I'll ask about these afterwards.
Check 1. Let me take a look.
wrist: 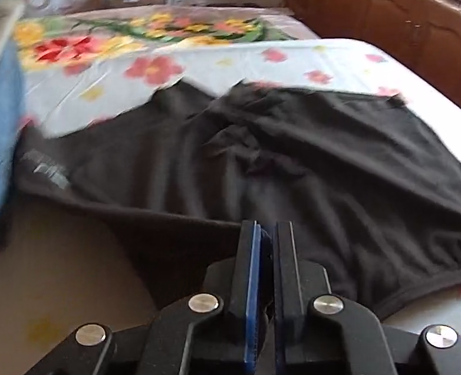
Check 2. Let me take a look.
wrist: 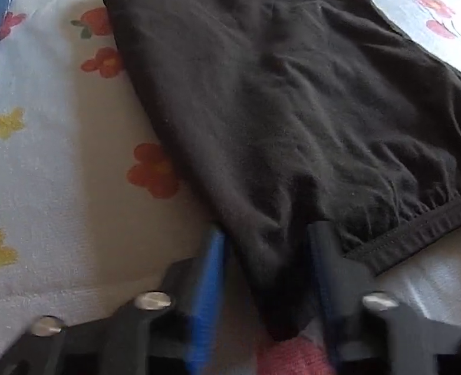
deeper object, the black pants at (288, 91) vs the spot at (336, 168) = black pants at (288, 91)
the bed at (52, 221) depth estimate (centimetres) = 13.3
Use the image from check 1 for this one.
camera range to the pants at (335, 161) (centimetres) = 27.3
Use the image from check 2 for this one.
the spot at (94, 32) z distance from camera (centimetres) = 21.5
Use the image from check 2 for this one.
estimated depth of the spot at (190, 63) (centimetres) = 17.7
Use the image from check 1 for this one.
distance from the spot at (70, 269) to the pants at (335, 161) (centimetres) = 20.3
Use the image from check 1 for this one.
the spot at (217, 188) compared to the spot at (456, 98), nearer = spot at (217, 188)
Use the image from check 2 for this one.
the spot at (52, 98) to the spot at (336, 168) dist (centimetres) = 14.8
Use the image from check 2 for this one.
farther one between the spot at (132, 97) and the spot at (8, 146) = spot at (132, 97)
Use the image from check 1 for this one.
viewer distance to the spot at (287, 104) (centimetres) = 33.6
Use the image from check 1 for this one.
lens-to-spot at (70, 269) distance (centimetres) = 20.1
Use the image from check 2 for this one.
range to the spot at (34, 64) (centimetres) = 19.2
